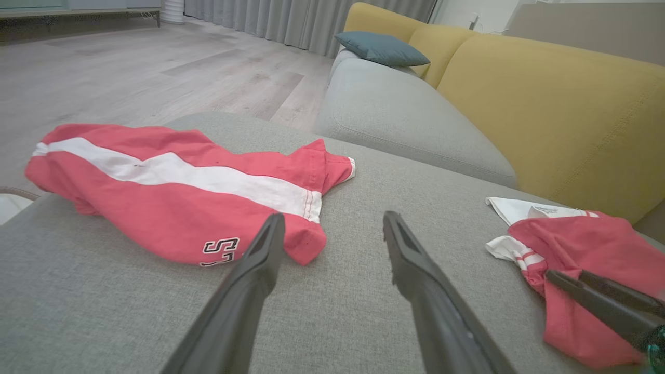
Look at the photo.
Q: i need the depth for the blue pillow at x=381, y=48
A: About 153 cm.
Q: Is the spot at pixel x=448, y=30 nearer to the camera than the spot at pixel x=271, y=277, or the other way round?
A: The spot at pixel x=271, y=277.
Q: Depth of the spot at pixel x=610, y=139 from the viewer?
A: About 53 cm.
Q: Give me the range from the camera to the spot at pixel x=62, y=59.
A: About 127 cm.
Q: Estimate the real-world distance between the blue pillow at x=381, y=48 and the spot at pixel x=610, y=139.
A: About 131 cm.
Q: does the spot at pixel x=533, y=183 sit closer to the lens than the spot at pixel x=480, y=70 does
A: Yes.
